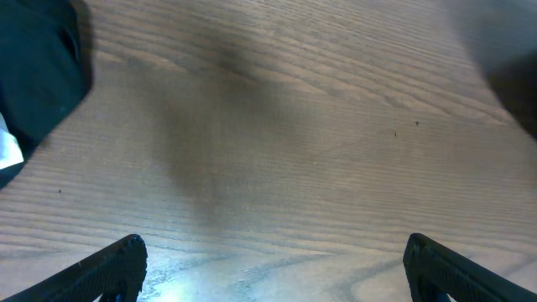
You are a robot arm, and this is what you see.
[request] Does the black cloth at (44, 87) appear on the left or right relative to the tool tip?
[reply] Left.
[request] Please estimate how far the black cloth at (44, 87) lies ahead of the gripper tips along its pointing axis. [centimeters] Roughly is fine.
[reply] 15 centimeters.
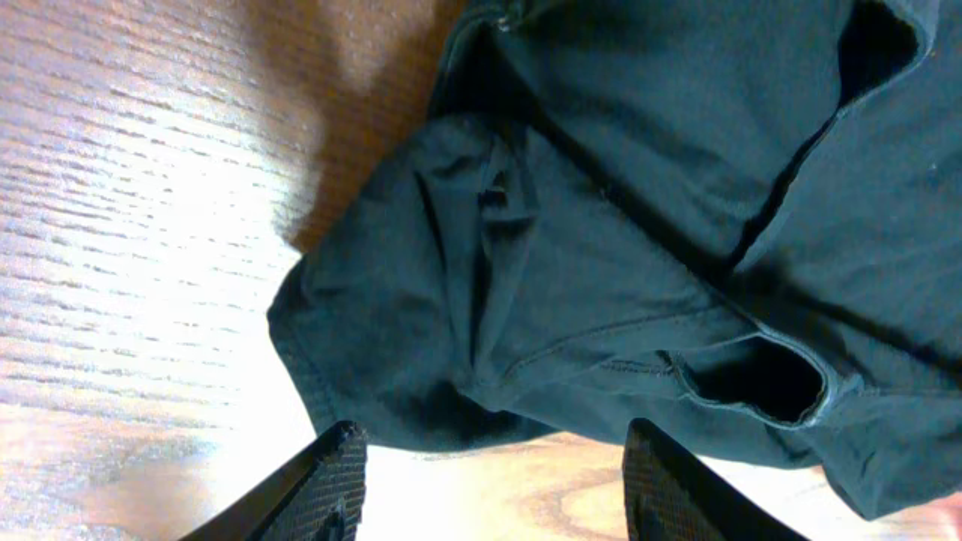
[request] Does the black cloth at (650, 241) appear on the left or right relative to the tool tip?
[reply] Right.
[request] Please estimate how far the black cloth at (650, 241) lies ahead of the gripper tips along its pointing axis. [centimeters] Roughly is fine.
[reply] 8 centimeters.
